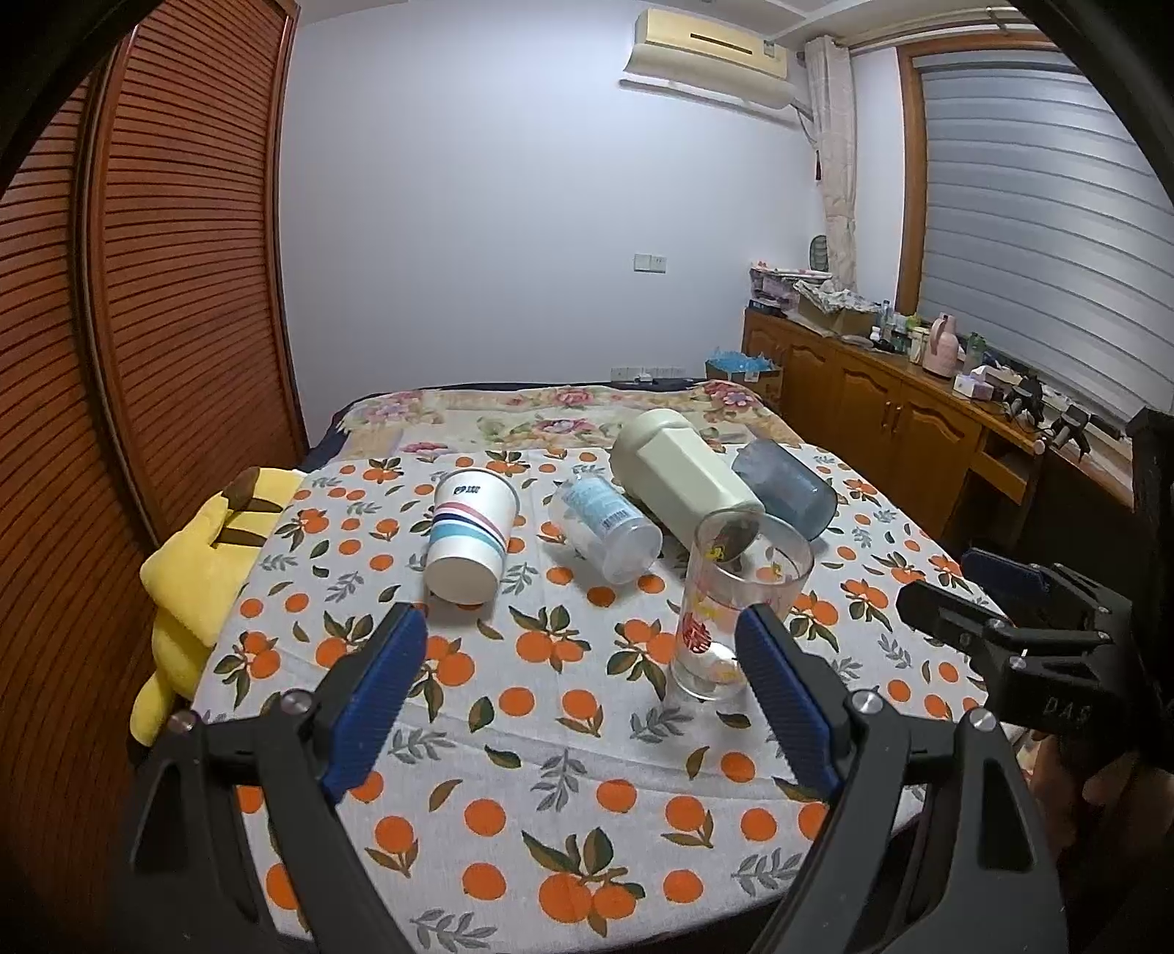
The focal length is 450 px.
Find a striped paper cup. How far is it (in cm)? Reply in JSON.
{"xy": [468, 536], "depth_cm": 29.1}
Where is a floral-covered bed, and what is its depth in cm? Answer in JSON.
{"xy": [527, 418], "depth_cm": 130.4}
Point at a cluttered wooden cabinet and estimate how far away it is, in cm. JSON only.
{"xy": [880, 396], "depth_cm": 141.5}
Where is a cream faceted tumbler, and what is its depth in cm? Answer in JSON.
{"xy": [682, 478], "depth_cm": 35.1}
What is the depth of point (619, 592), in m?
0.328
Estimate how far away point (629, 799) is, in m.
0.190
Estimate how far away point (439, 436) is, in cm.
114.2
